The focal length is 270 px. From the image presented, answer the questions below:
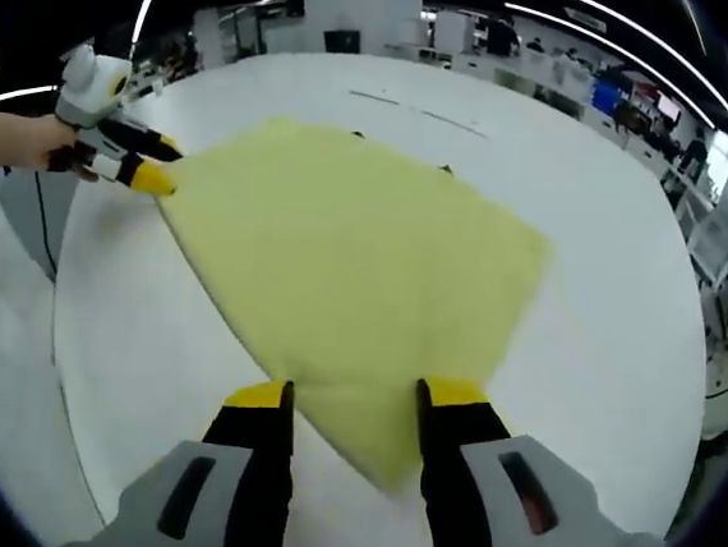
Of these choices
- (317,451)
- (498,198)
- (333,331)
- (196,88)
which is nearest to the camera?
(317,451)

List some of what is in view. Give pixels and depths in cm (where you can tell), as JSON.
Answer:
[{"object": "round white table", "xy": [617, 341]}, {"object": "pale yellow garment", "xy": [348, 265], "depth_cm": 16.6}]

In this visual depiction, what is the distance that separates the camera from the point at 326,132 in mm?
298

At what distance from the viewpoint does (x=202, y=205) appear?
0.676 feet

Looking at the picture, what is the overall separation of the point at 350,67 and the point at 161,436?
3.195 ft

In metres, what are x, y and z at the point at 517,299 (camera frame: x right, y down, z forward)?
(0.098, 0.017, 0.153)

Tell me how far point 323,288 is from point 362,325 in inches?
1.28

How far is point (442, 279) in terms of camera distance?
0.16 meters

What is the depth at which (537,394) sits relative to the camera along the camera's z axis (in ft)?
0.39

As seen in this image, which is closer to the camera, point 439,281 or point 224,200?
point 439,281

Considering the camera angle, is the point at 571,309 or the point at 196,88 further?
the point at 196,88

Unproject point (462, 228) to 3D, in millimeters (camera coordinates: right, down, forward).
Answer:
(74, -33, 190)

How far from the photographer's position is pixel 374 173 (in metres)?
0.23

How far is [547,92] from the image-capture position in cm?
257.1

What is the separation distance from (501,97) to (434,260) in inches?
26.80

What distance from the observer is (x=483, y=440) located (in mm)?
65

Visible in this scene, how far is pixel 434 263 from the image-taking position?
0.550 ft

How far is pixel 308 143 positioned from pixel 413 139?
0.13 meters
